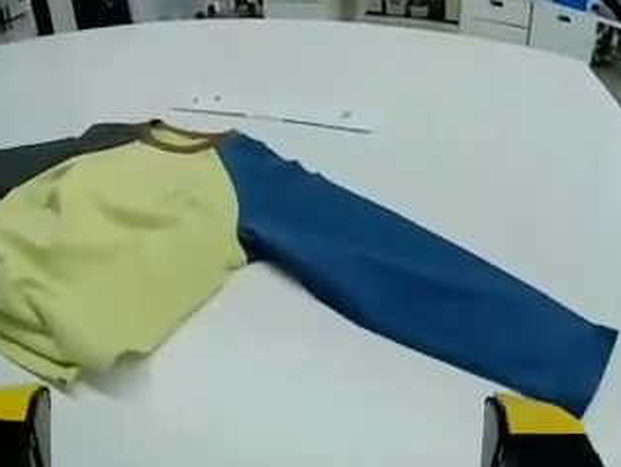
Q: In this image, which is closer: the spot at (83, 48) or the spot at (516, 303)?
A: The spot at (516, 303)
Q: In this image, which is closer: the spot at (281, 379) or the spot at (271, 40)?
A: The spot at (281, 379)
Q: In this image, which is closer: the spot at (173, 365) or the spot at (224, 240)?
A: The spot at (173, 365)
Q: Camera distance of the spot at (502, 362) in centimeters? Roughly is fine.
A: 25 cm
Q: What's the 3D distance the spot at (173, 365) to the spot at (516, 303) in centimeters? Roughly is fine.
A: 25 cm
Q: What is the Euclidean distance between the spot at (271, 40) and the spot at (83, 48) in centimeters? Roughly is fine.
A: 59 cm
